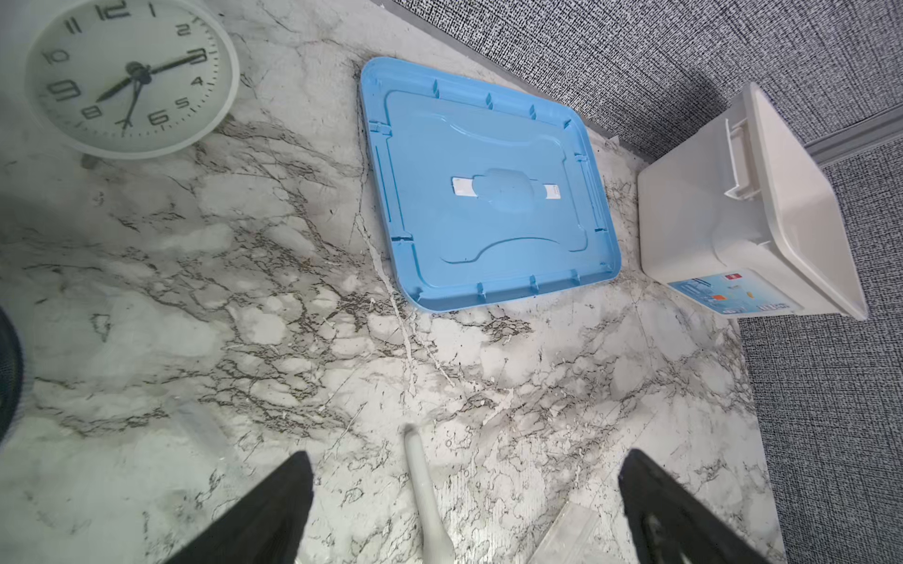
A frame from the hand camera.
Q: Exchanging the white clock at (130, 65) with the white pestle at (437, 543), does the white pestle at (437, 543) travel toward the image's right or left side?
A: left
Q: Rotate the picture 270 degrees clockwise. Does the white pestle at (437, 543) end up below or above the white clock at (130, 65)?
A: above
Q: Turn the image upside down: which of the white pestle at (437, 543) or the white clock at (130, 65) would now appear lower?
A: the white clock
